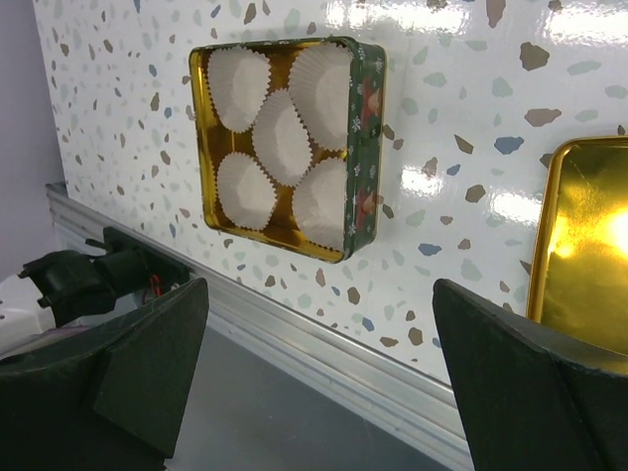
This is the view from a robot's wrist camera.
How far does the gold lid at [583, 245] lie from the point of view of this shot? That's 10.1 inches.
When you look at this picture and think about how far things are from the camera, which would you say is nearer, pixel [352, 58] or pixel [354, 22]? pixel [352, 58]
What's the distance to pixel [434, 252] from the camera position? Its depth is about 12.8 inches.
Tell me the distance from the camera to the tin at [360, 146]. That's 11.6 inches.
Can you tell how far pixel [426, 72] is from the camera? 11.4 inches.
